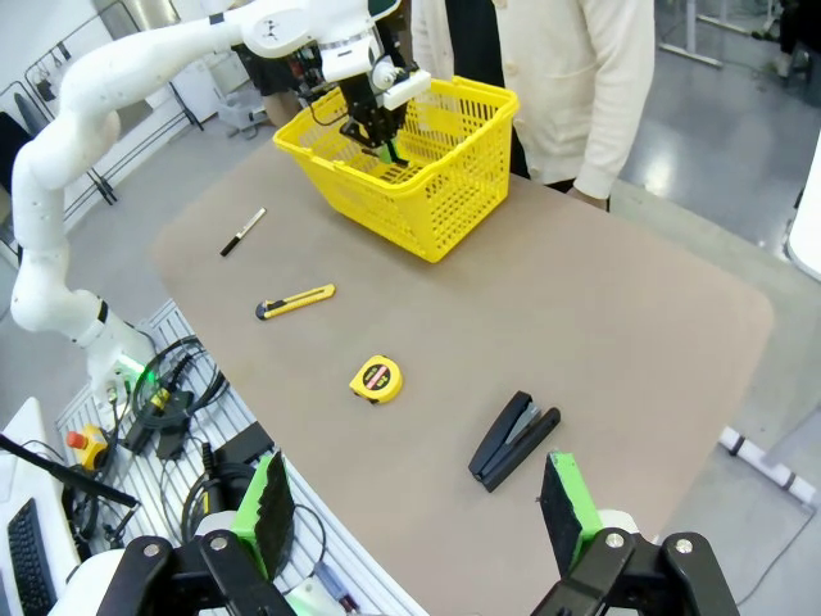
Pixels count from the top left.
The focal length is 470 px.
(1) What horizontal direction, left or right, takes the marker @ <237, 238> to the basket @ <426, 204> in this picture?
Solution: right
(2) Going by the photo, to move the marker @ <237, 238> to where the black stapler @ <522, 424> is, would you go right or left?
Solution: right
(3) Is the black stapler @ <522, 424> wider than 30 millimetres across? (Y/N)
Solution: Y
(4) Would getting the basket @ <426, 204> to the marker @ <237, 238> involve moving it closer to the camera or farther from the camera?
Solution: farther
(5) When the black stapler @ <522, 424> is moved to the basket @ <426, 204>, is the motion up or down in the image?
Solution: up
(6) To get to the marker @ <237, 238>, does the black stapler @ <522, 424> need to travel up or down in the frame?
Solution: up
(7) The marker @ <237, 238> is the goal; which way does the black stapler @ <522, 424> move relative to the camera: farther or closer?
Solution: farther
